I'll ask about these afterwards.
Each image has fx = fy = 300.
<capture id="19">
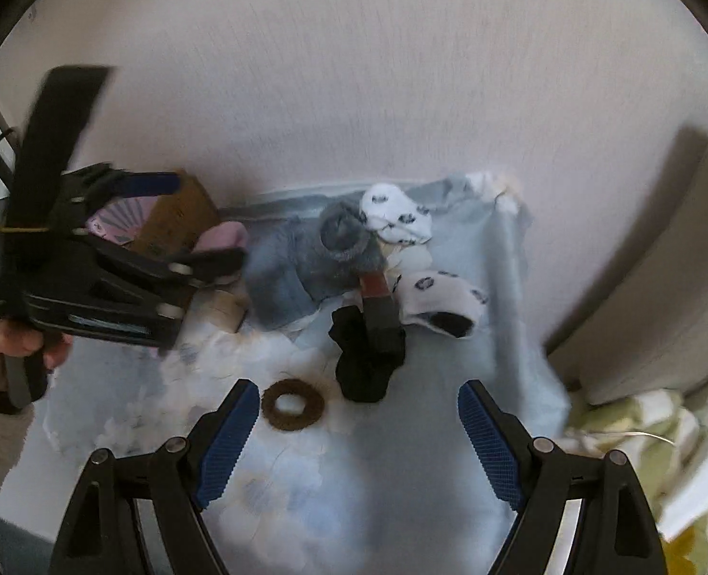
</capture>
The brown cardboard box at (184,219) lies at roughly 277 millimetres from the camera.
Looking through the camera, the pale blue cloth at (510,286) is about 198 millimetres away.
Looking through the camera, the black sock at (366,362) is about 192 millimetres away.
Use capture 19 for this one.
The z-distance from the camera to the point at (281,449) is 188 millimetres.
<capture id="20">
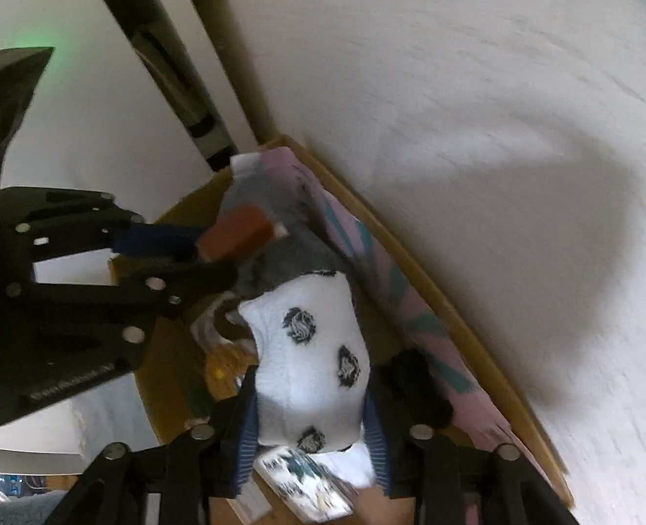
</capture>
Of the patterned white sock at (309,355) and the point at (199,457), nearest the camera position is the point at (199,457).
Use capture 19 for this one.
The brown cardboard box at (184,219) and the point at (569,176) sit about 372 millimetres from each other.
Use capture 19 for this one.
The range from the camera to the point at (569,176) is 180 millimetres.
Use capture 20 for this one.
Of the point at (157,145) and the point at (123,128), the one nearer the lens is the point at (123,128).
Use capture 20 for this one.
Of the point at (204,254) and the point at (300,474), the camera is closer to the point at (204,254).
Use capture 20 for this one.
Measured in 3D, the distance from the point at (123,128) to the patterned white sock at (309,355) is 266 millimetres.
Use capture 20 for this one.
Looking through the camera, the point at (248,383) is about 95 millimetres away.
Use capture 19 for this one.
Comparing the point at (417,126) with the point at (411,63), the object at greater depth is the point at (417,126).
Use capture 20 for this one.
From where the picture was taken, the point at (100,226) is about 92 millimetres away.
